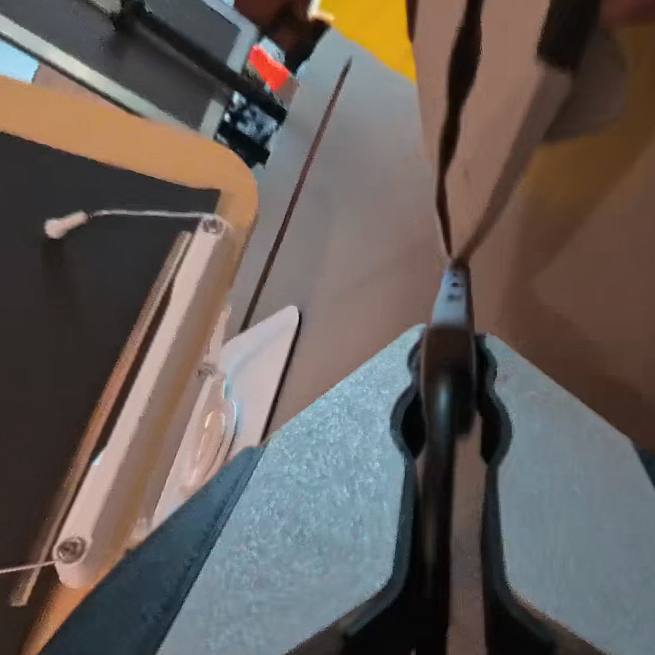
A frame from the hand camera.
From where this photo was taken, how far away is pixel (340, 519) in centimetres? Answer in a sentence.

The estimated depth of pixel (340, 519) from the camera is 8.1cm.

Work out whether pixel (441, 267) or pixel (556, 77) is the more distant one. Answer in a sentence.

Measured from the camera, the farther of pixel (441, 267) and pixel (556, 77) is pixel (441, 267).

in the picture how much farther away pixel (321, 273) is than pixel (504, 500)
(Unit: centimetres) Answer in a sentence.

Compared with pixel (504, 500), pixel (321, 273) is farther from the lens by 38.4cm.

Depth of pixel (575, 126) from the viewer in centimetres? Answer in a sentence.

Pixel (575, 126) has a depth from the camera of 17.8cm.

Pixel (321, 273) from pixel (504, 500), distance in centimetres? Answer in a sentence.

Measured point to point, pixel (321, 273) and pixel (504, 500) are 39.0cm apart.

